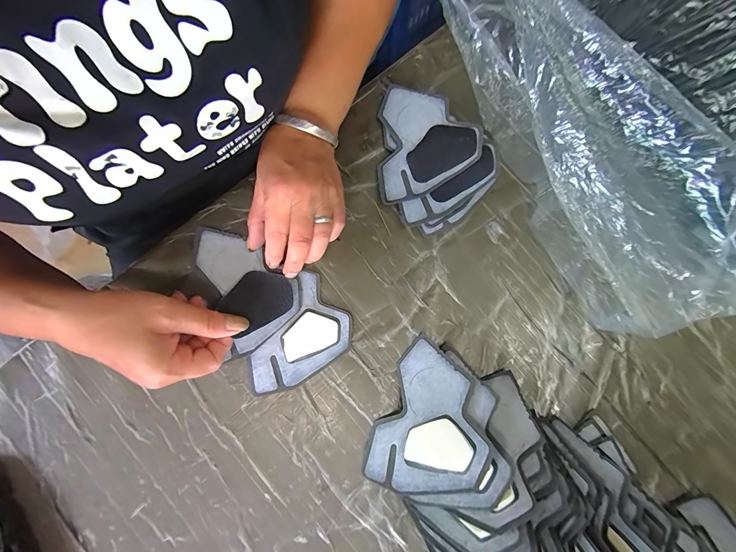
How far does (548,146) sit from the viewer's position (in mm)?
251

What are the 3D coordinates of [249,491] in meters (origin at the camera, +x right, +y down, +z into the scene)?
(-0.106, 0.193, 0.282)

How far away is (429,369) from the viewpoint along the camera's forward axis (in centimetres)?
29.0

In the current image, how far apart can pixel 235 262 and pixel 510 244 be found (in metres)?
0.277

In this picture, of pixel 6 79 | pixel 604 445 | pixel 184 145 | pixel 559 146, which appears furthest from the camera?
pixel 604 445

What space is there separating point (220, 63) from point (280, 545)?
1.220ft

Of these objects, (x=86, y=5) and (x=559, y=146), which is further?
(x=559, y=146)

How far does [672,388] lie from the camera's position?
30.5cm

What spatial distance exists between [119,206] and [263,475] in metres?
0.253

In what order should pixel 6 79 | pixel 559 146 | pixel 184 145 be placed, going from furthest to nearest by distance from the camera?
1. pixel 559 146
2. pixel 184 145
3. pixel 6 79

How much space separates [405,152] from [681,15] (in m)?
0.242

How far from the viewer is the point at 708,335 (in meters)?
0.313

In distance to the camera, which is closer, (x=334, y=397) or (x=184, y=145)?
(x=184, y=145)

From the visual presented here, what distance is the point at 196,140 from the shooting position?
0.219 meters

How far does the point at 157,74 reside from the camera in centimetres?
18.5

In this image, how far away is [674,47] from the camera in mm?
263

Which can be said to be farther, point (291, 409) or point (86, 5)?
point (291, 409)

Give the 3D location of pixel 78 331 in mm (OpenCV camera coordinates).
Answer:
(-205, 39, 223)

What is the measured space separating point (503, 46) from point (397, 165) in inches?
5.82

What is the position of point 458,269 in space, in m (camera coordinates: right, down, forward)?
(0.092, -0.007, 0.320)

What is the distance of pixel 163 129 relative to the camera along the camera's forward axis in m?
0.201

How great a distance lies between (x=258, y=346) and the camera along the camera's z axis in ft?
0.978

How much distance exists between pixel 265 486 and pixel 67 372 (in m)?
0.212
